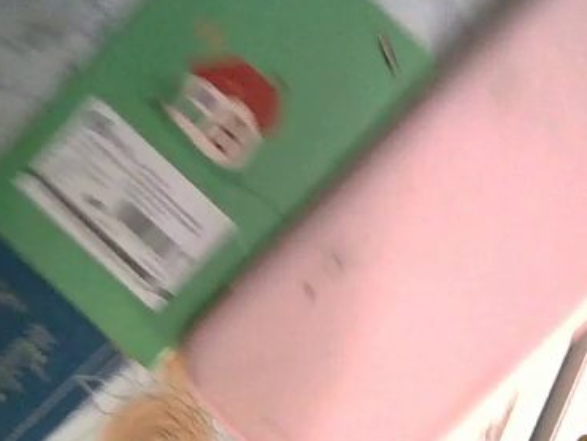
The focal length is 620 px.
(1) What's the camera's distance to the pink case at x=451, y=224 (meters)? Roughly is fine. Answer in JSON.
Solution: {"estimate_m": 0.20}
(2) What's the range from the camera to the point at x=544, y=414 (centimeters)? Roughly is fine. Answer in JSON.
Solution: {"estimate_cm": 23}
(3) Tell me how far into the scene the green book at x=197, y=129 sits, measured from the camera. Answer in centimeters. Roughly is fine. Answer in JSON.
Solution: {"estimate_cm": 21}
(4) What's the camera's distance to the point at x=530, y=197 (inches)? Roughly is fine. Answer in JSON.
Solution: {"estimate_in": 8}
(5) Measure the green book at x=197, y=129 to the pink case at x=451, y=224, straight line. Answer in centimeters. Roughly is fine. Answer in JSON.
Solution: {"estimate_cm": 9}
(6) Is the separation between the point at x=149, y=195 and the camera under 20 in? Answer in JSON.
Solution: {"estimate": true}
